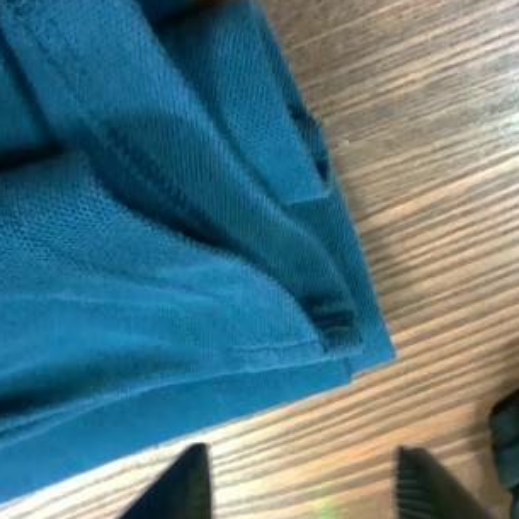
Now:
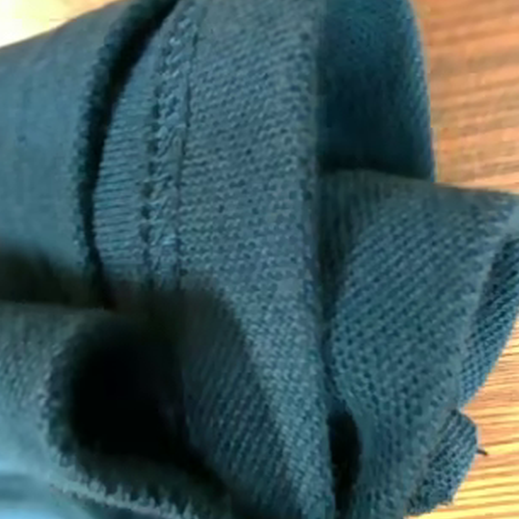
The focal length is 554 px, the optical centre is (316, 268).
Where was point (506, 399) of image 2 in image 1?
[458, 123]
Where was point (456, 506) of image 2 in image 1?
[429, 256]
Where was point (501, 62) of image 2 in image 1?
out of view
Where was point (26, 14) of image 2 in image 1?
out of view
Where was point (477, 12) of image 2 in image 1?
out of view
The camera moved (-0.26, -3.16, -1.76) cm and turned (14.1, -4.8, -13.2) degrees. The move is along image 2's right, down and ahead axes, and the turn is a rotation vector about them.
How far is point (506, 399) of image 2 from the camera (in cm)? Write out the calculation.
Match in image 1: (458, 123)
Lens distortion: small
With the camera's turn undone = (458, 123) rotated by (-14.1, 4.8, 13.2) degrees = (518, 301)
Shift in y = 301 - 399 = -98 px
Pixels from centre = 301 - 268 = 33 px
Depth = (focal length * move down - pixels from centre * move ahead) / shift = (554 * (-3.16) - 33 * (-1.76)) / (-98) = (-1750.64 - (-58.08)) / (-98) = -1692.56 / (-98) = 17.3 cm
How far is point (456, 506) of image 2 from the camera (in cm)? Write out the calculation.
Match in image 1: (429, 256)
Lens distortion: small
With the camera's turn undone = (429, 256) rotated by (-14.1, 4.8, 13.2) degrees = (466, 428)
Shift in y = 428 - 506 = -78 px
Pixels from centre = 428 - 268 = 160 px
Depth = (focal length * move down - pixels from centre * move ahead) / shift = (554 * (-3.16) - 160 * (-1.76)) / (-78) = (-1750.64 - (-281.6)) / (-78) = -1469.04 / (-78) = 18.8 cm
